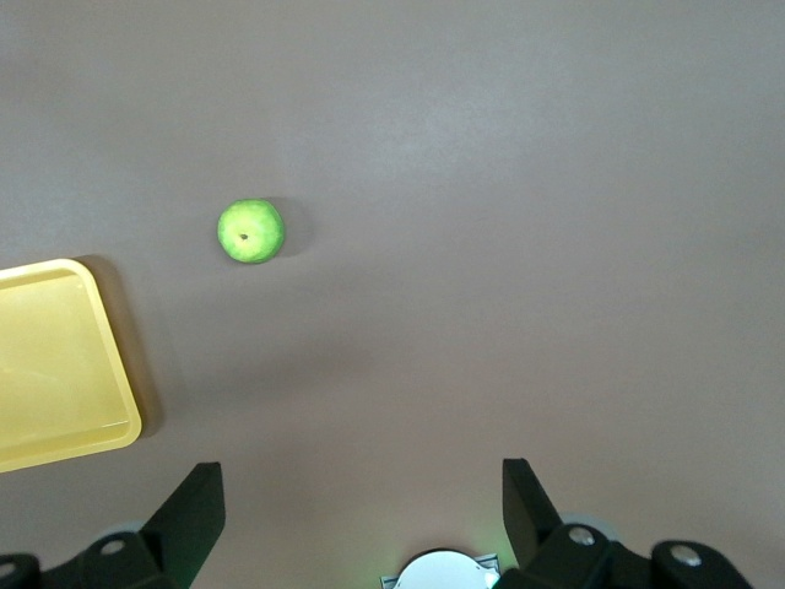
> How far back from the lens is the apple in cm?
55.5
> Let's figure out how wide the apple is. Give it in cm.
7.8
